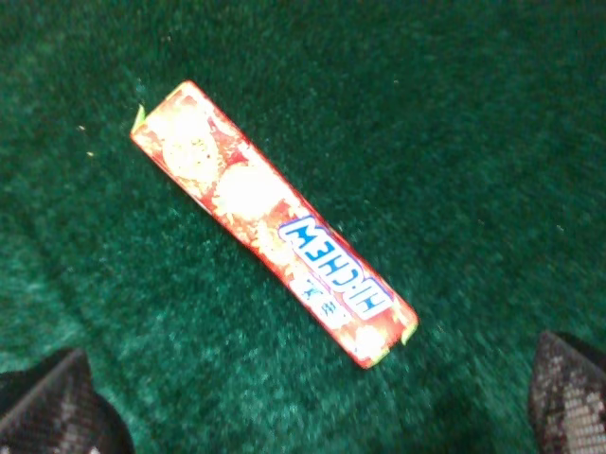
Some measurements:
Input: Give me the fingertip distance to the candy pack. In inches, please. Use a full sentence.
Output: The candy pack sits 3.8 inches from the gripper's fingertips.
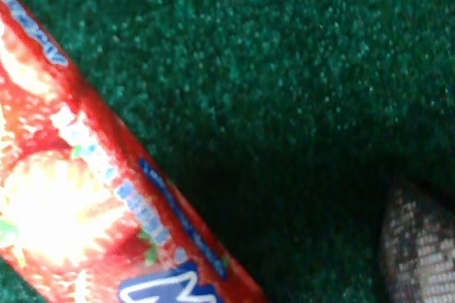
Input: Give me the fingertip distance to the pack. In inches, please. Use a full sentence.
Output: The pack sits 1.5 inches from the gripper's fingertips.
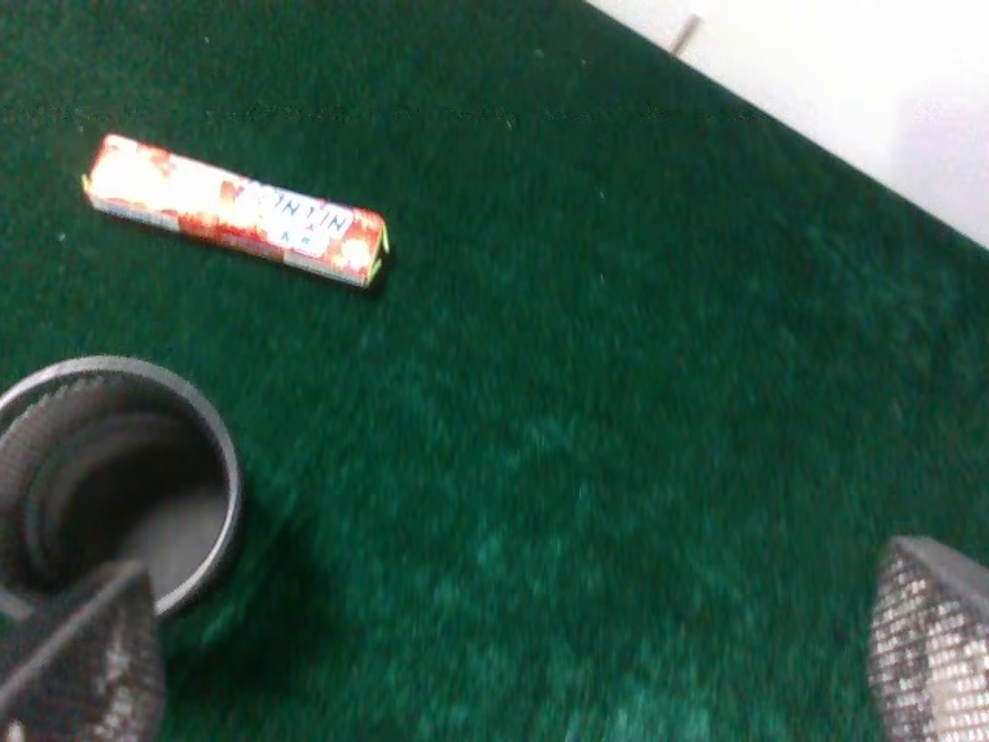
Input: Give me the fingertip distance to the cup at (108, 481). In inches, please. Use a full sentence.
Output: The cup at (108, 481) sits 12.6 inches from the gripper's fingertips.
